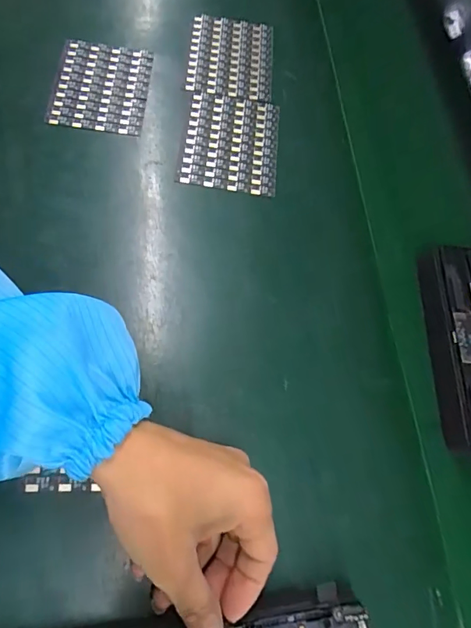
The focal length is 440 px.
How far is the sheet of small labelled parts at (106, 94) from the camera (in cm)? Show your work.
Endpoints: (54, 82), (147, 96)
Actual size ~ 8.8 cm
Apparent size = sqrt((147 - 54)**2 + (96 - 82)**2) = 94 px
Depth = focal length * actual size / apparent size = 440 * 8.8 / 94 = 41.2 cm
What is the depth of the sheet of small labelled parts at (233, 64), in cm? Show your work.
Endpoints: (188, 52), (272, 63)
Actual size ~ 8.4 cm
Apparent size = sqrt((272 - 188)**2 + (63 - 52)**2) = 85 px
Depth = focal length * actual size / apparent size = 440 * 8.4 / 85 = 43.5 cm
